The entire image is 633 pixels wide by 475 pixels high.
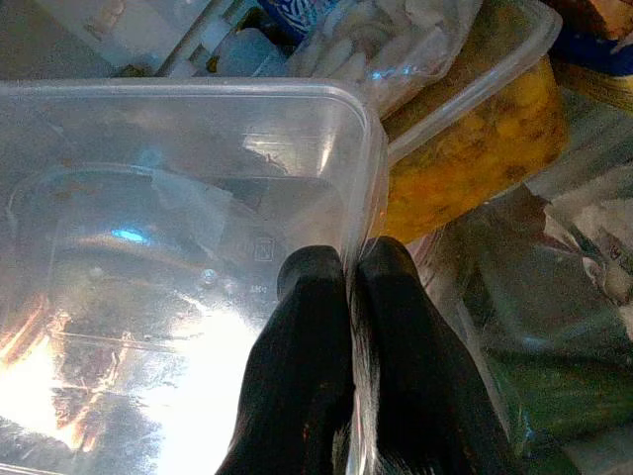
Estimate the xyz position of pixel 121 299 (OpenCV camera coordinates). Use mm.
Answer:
(-69, 24, 144)

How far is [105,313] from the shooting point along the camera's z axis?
0.476 ft

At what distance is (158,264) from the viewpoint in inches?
5.67

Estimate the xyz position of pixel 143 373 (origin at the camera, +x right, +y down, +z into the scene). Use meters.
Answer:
(-0.057, 0.048, 0.135)

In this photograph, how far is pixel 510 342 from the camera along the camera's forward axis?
0.892 feet

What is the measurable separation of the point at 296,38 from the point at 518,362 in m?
0.258

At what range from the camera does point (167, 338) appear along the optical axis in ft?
0.448

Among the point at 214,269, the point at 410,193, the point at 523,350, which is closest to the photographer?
the point at 214,269

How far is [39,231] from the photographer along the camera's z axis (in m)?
0.158

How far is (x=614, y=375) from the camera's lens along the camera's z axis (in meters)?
0.240

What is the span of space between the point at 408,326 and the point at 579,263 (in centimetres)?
20.6

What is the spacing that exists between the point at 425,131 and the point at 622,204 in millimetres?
119

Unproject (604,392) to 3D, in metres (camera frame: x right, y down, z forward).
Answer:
(0.174, 0.095, 0.237)

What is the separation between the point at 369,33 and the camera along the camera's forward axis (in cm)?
16.8

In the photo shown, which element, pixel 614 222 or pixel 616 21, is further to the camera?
pixel 614 222

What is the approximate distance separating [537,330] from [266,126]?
0.237 m

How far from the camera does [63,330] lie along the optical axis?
5.88 inches

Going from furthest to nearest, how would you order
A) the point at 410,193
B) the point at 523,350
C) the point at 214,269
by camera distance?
the point at 523,350
the point at 410,193
the point at 214,269

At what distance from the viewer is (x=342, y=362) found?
6.2 centimetres

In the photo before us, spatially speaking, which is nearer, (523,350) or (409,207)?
(409,207)

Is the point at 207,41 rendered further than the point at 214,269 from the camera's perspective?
Yes

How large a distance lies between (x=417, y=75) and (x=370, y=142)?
0.057m

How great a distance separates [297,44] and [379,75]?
0.132 metres
